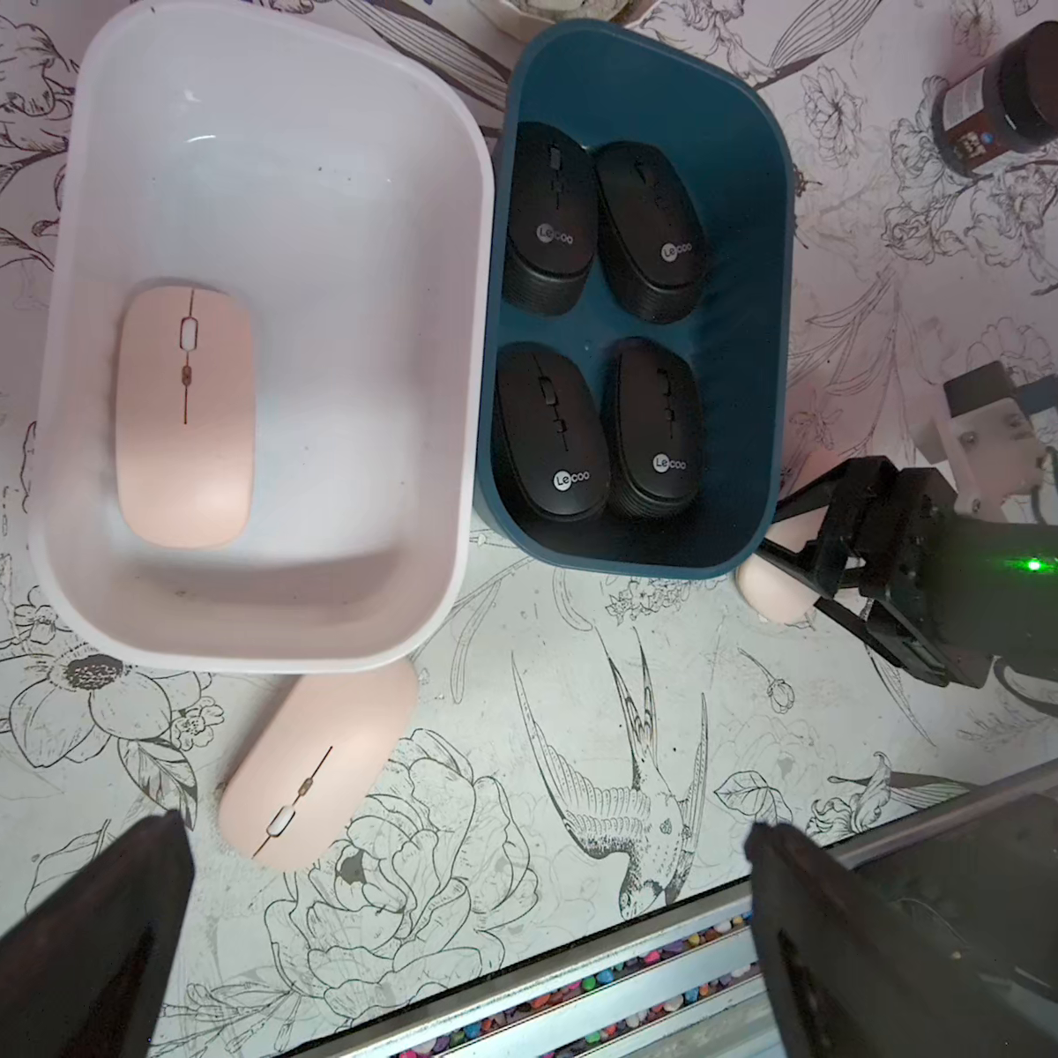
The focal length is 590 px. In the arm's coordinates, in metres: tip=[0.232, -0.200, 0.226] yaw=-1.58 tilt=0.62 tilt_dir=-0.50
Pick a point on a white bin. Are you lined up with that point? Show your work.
White bin: pixel (294, 210)
Going straight down, the gripper lands at: (335, 655)
Error right in the picture ≈ -0.024 m
Error up in the picture ≈ 0.212 m
Picture right, in the arm's axes = (cos(yaw), sin(yaw)) = (cos(-1.58), sin(-1.58)) = (-0.009, -1.000)
Picture up, in the arm's axes = (-sin(yaw), cos(yaw)) = (1.000, -0.009)
Move = error right · picture right + error up · picture up = -0.024 · (-0.009, -1.000) + 0.212 · (1.000, -0.009) = (0.212, 0.022) m
Target = tip + move = (0.232, -0.200) + (0.212, 0.022) = (0.444, -0.178) m
Length of the move = √(0.212² + 0.022²) = 0.213 m
Lined up (within 0.02 m)? 0.213 ≥ 0.02, so no
